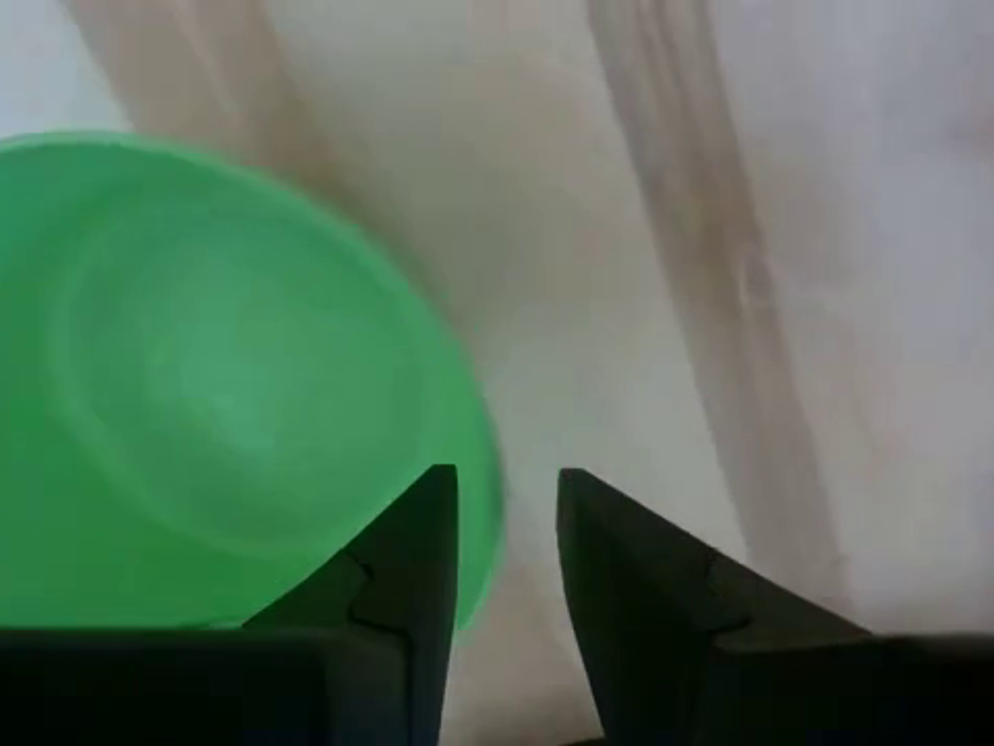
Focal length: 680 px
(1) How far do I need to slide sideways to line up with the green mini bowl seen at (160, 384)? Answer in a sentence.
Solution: Lining my fingers up with the green mini bowl seen at (160, 384) takes a sideways move of 7.5 cm to the left.
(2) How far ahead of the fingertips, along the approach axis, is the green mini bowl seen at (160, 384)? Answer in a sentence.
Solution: Depth-wise, along the approach, the green mini bowl seen at (160, 384) lies in front of the fingers by 4.9 cm.
